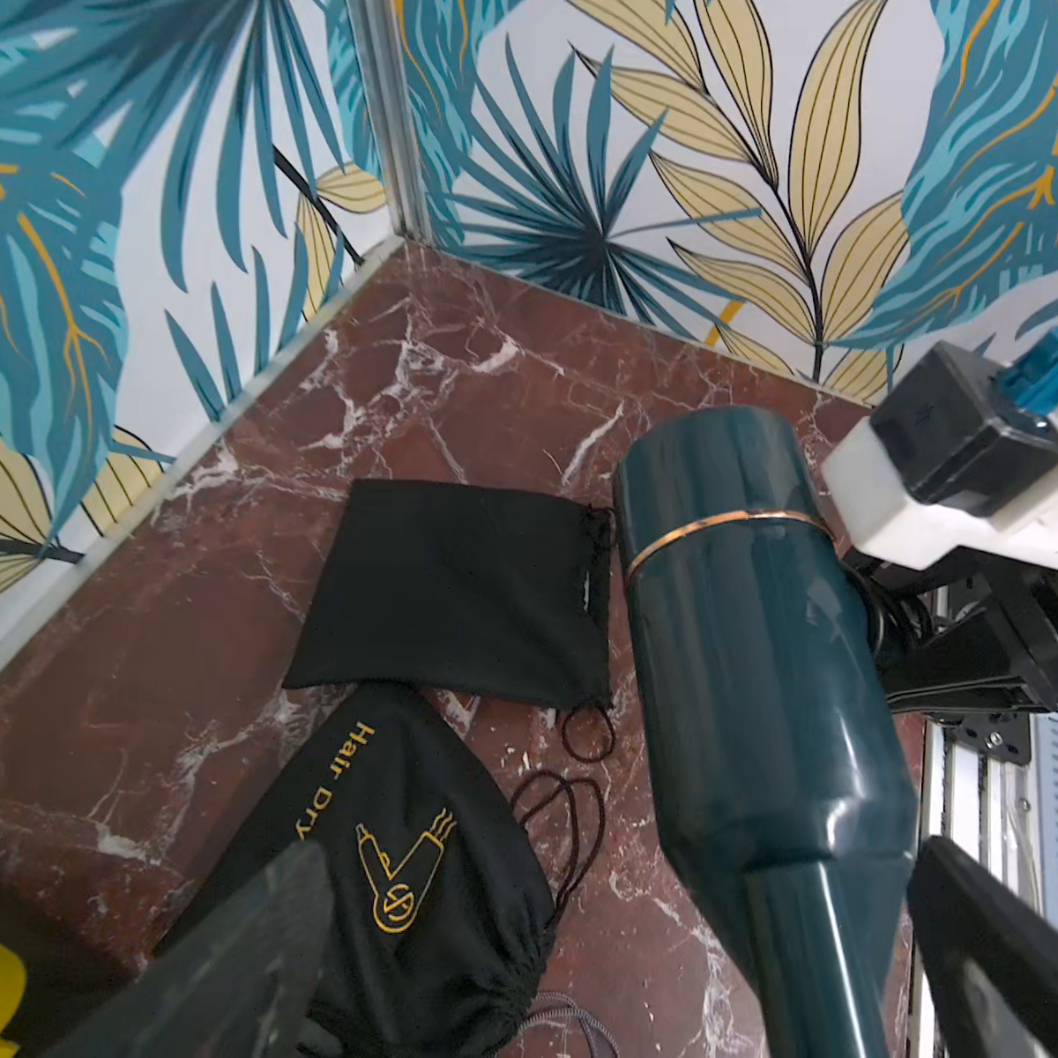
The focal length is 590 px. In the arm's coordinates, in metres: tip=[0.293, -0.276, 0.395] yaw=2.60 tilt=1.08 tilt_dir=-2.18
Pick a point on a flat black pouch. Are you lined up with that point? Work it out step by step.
Flat black pouch: at (461, 586)
Going straight down, the gripper lands at: (555, 938)
Gap right in the picture ≈ -0.093 m
Gap up in the picture ≈ 0.237 m
Picture right, in the arm's axes = (cos(yaw), sin(yaw)) = (cos(2.60), sin(2.60)) = (-0.857, 0.516)
Picture up, in the arm's axes = (-sin(yaw), cos(yaw)) = (-0.516, -0.857)
Move = gap right × picture right + gap up × picture up = -0.093 × (-0.857, 0.516) + 0.237 × (-0.516, -0.857) = (-0.043, -0.251) m
Target = tip + move = (0.293, -0.276) + (-0.043, -0.251) = (0.250, -0.527) m
Distance to move = √((-0.043)² + (-0.251)²) = 0.255 m
Lined up (within 0.02 m)? 0.255 ≥ 0.02, so no
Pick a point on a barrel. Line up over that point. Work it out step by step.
Barrel: at (745, 659)
Going straight down, the gripper lands at: (555, 938)
Gap right in the picture ≈ 0.034 m
Gap up in the picture ≈ 0.045 m
Picture right, in the arm's axes = (cos(yaw), sin(yaw)) = (cos(2.60), sin(2.60)) = (-0.857, 0.516)
Picture up, in the arm's axes = (-sin(yaw), cos(yaw)) = (-0.516, -0.857)
Move = gap right × picture right + gap up × picture up = 0.034 × (-0.857, 0.516) + 0.045 × (-0.516, -0.857) = (-0.052, -0.021) m
Target = tip + move = (0.293, -0.276) + (-0.052, -0.021) = (0.241, -0.297) m
Distance to move = √((-0.052)² + (-0.021)²) = 0.056 m
Lined up before the move (within 0.02 m)? 0.056 ≥ 0.02, so no
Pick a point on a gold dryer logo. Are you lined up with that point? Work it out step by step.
Gold dryer logo: at (405, 878)
Going straight down, the gripper lands at: (555, 938)
Gap right in the picture ≈ -0.095 m
Gap up in the picture ≈ 0.029 m
Picture right, in the arm's axes = (cos(yaw), sin(yaw)) = (cos(2.60), sin(2.60)) = (-0.857, 0.516)
Picture up, in the arm's axes = (-sin(yaw), cos(yaw)) = (-0.516, -0.857)
Move = gap right × picture right + gap up × picture up = -0.095 × (-0.857, 0.516) + 0.029 × (-0.516, -0.857) = (0.066, -0.074) m
Target = tip + move = (0.293, -0.276) + (0.066, -0.074) = (0.359, -0.350) m
Distance to move = √(0.066² + (-0.074)²) = 0.099 m
Lined up (within 0.02 m)? 0.099 ≥ 0.02, so no
